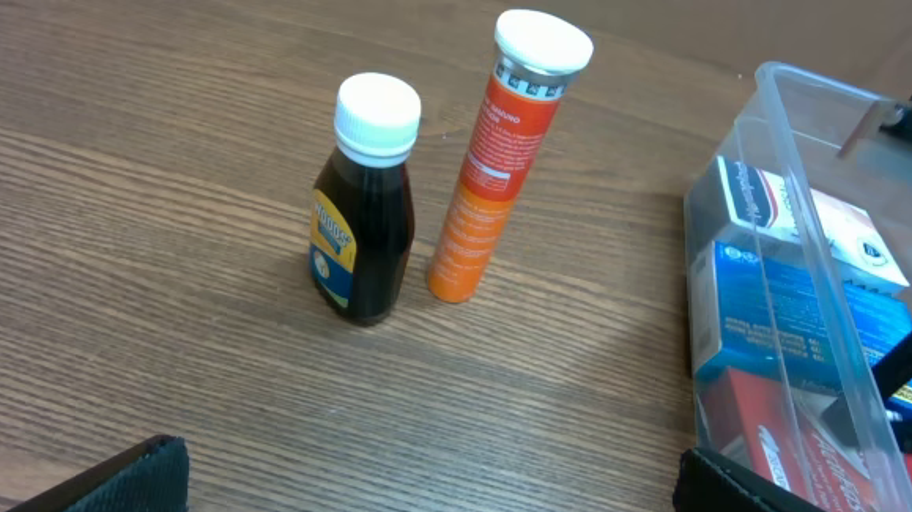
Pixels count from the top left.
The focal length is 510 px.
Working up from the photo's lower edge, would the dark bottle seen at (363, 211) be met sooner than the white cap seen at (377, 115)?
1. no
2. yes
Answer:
2
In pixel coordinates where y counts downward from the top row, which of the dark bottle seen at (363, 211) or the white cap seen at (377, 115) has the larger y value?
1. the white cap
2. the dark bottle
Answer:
2
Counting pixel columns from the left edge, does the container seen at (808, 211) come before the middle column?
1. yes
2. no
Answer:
2
